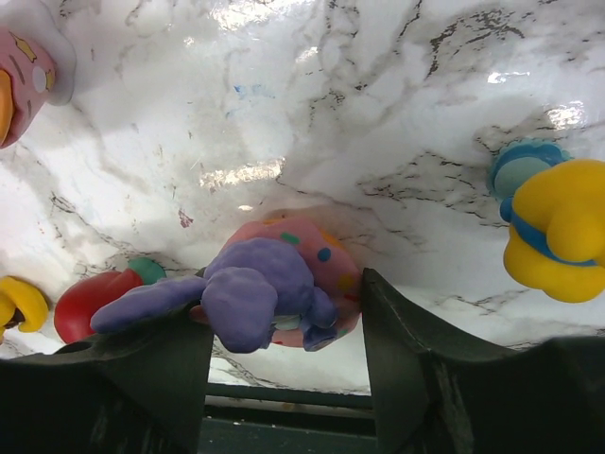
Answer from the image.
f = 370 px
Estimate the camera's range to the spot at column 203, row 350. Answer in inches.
4.6
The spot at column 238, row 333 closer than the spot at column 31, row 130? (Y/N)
Y
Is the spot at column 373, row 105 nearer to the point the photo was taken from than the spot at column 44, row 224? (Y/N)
Y
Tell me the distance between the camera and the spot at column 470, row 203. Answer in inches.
5.1
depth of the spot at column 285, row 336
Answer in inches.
5.4
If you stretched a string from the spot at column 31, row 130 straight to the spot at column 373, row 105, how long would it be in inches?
6.0
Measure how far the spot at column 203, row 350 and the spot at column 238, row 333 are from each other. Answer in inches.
1.2
